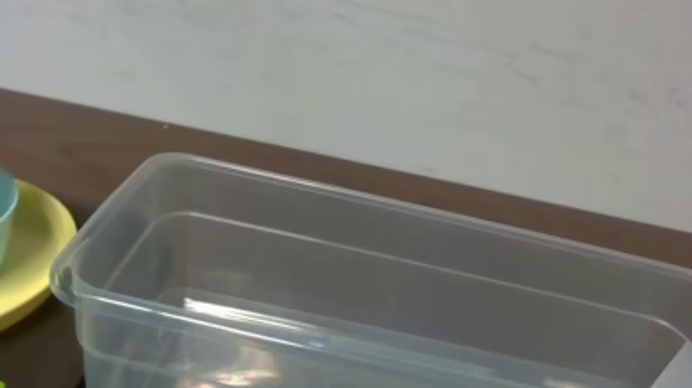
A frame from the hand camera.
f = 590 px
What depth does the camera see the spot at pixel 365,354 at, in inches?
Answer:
Depth: 7.9 in.
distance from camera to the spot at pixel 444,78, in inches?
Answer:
22.4 in, roughly.
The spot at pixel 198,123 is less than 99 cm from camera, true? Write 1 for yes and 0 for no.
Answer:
1
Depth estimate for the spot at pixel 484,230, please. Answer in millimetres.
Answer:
That's 313 mm.
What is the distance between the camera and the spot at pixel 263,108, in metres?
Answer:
I'd say 0.592 m.
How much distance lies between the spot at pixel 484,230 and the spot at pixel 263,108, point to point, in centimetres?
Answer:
They're about 33.7 cm apart.
